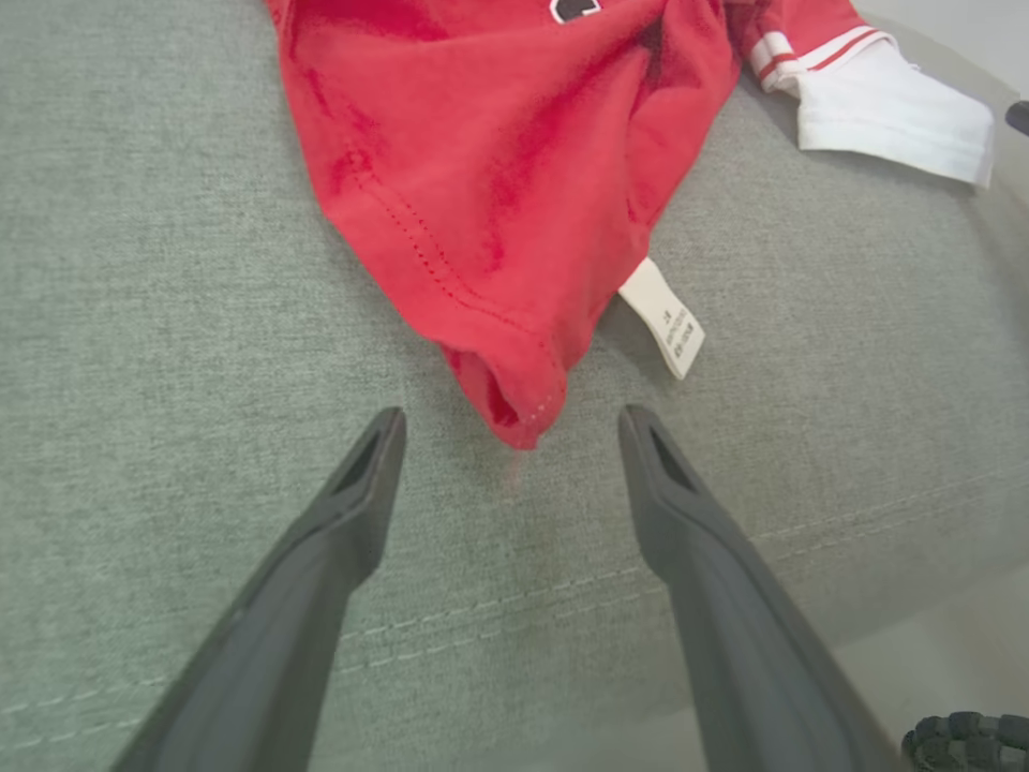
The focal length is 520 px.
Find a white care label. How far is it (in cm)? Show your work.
Location: (667, 315)
Edges: (633, 271), (694, 361)
Span in the image = sqrt((694 - 633)^2 + (361 - 271)^2) = 109 px
True span ≈ 3.4 cm
Distance = focal length * true span / span in the image = 520 * 3.4 / 109 = 16.2 cm
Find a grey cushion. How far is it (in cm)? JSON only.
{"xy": [35, 376], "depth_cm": 11.1}
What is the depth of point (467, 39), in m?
0.164
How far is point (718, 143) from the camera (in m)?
0.216
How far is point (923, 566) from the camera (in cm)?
18.4
